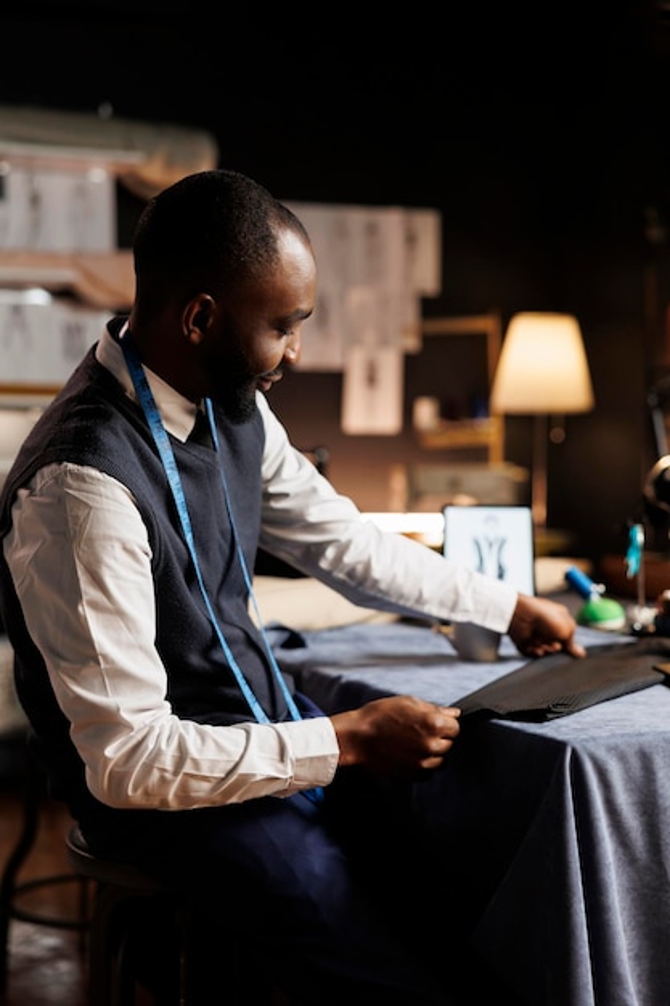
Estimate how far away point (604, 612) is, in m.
2.127
